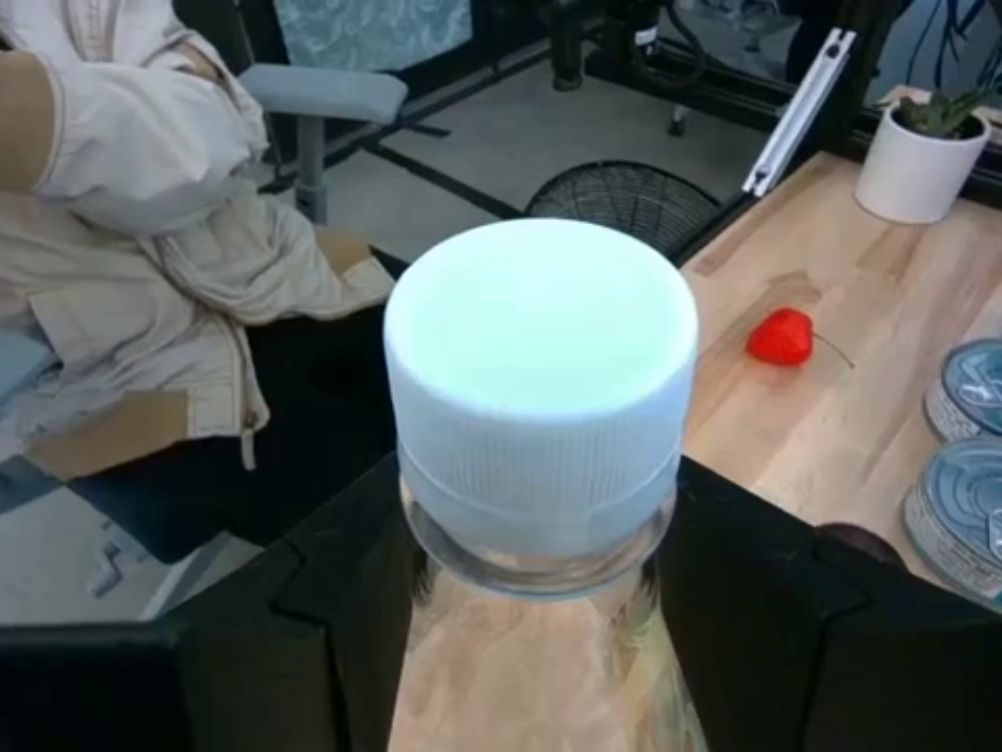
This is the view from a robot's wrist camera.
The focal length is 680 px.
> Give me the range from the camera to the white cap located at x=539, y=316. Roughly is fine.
0.06 m
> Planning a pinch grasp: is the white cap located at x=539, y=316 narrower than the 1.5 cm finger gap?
No
